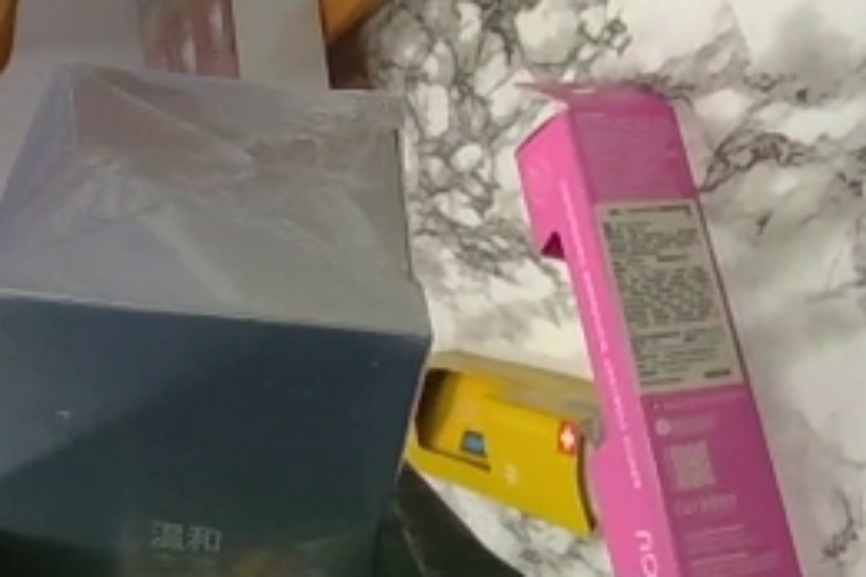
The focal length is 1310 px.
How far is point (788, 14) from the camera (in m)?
0.33
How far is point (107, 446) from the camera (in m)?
0.12
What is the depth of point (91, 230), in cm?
11.7
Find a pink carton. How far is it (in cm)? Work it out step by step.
Location: (678, 469)
Edges: (599, 394), (740, 357)
Apparent size = √((740 - 599)² + (394 - 357)²) = 146 px
True size ≈ 4.1 cm
Distance from the camera = focal length × true size / apparent size = 1310 × 4.1 / 146 = 36.8 cm
